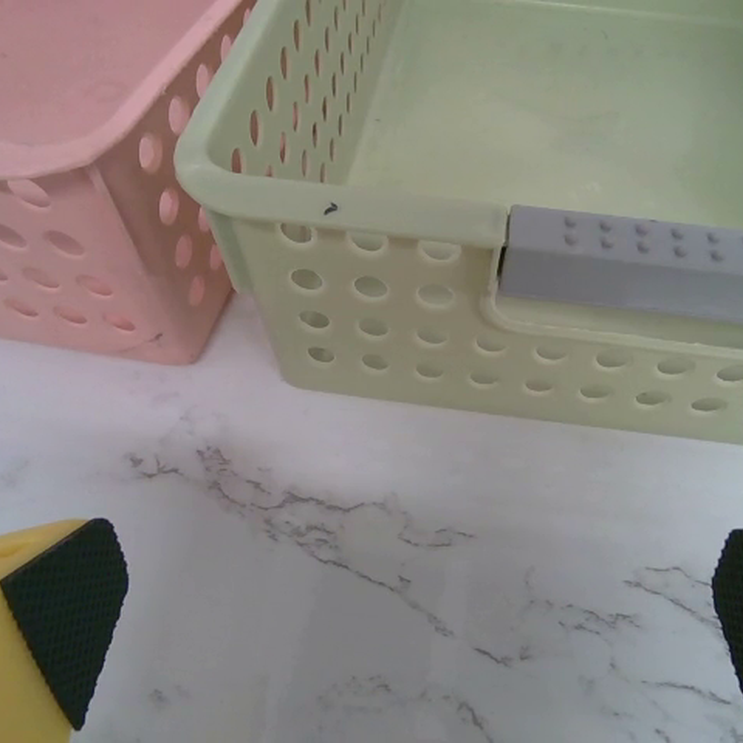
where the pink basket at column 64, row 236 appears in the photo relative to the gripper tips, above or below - above
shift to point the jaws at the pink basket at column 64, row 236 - 8.1 centimetres to the left, then 3.3 centimetres up
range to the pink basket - 13.5 centimetres
